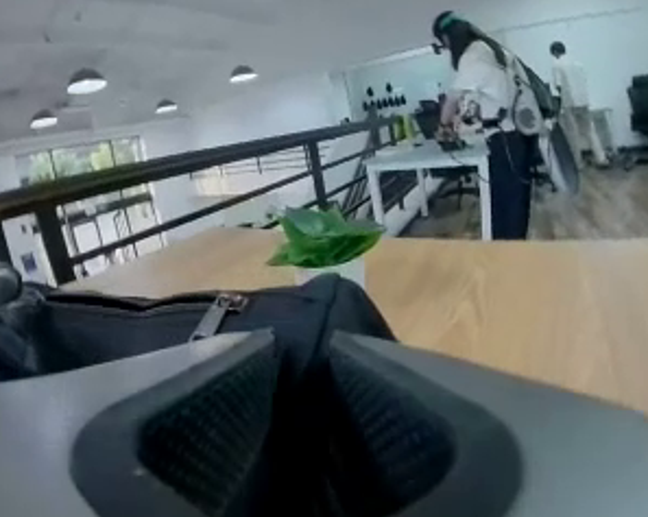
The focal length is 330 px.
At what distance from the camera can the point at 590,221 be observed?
231.5cm

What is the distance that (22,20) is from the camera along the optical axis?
268.5 centimetres

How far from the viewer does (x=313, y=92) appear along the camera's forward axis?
602.5cm

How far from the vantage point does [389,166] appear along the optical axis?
1994 millimetres

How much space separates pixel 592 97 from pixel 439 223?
11.291ft

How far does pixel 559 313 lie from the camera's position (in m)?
0.388

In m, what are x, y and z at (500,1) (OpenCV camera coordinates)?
(2.901, -3.814, 3.802)

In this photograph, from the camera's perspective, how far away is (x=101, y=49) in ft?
13.858

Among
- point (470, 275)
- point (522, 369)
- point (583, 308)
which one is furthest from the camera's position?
point (470, 275)

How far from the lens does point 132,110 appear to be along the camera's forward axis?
544.6 cm

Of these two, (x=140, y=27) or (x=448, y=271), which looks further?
(x=140, y=27)

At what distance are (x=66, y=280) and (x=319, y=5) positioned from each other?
6.569m

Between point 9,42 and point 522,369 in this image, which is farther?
point 9,42

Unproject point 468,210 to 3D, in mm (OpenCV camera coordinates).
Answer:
(1414, -425, 3094)

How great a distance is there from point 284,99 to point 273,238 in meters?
6.116

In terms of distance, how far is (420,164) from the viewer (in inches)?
74.20

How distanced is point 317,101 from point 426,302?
6.441m

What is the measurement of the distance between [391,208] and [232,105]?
189.52 inches

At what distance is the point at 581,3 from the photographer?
3.089 m

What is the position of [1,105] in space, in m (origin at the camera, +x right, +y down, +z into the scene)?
(-5.842, -2.390, 3.891)

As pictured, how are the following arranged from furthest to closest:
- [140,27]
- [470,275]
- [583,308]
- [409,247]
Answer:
[140,27], [409,247], [470,275], [583,308]

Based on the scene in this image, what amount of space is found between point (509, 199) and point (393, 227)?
3.718ft

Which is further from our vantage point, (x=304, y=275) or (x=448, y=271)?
(x=448, y=271)
